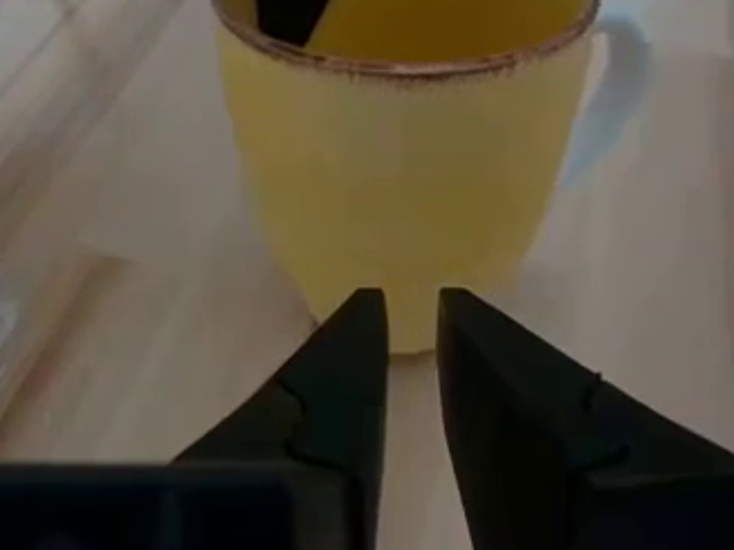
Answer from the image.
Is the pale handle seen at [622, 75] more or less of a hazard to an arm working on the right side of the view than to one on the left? More
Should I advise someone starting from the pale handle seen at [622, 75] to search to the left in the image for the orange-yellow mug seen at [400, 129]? Yes
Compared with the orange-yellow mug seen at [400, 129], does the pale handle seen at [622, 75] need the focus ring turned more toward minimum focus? No
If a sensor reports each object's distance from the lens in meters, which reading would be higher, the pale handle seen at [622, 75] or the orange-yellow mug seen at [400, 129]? The pale handle
